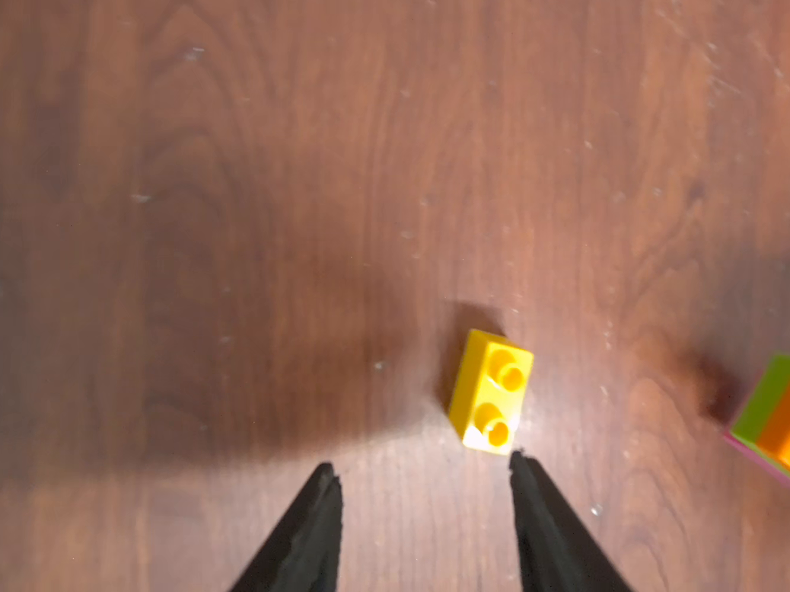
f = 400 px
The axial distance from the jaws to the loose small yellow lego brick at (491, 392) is 1.2 in.
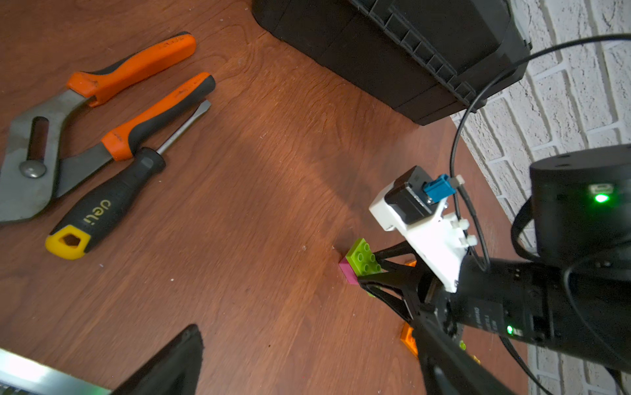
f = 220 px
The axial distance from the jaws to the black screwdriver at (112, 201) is 2.9 in.
